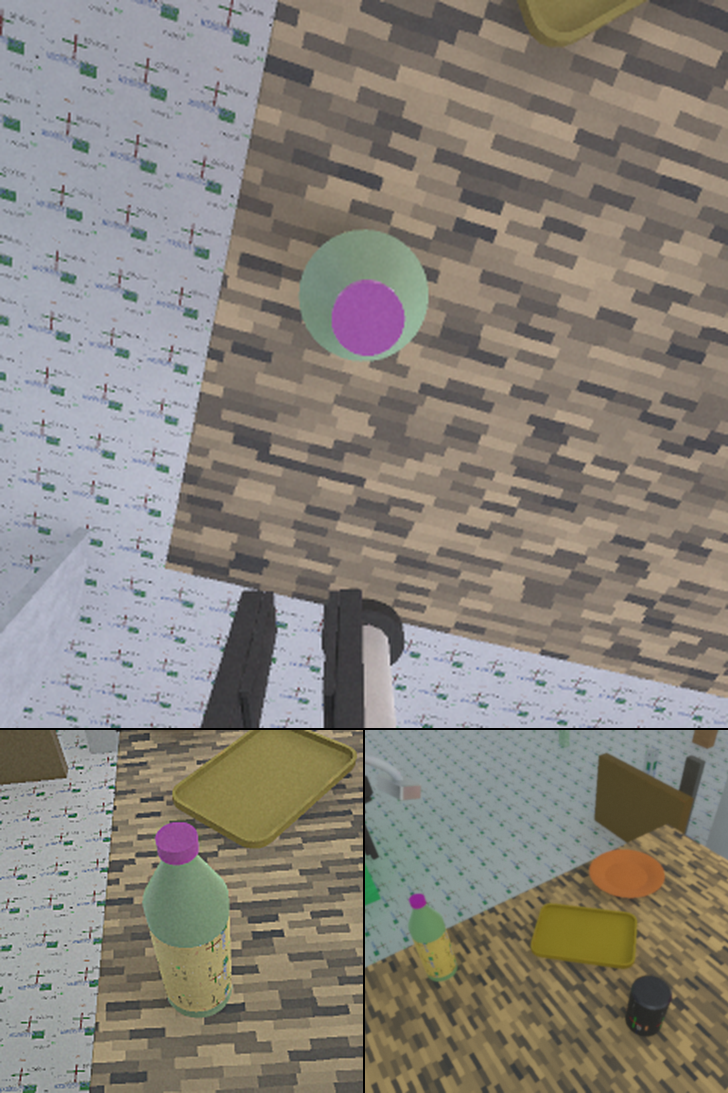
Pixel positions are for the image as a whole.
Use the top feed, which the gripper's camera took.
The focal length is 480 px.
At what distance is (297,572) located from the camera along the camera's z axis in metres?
0.489

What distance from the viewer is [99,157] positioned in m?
1.218

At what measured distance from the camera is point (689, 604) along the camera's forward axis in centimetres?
51.3

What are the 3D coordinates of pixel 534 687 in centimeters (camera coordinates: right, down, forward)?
(62.7, 119.9, 169.9)

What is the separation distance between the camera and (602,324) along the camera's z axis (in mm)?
431

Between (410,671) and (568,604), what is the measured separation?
1439 millimetres

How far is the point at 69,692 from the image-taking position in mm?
1652

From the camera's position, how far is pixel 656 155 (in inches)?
15.68

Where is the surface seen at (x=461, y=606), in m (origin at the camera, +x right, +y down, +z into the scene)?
(0.106, 0.266, 0.506)

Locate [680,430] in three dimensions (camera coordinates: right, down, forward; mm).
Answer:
(299, 66, 460)

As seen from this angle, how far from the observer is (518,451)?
1.510ft

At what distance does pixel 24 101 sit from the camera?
1.183 m

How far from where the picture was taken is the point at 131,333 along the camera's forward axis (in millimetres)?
1327
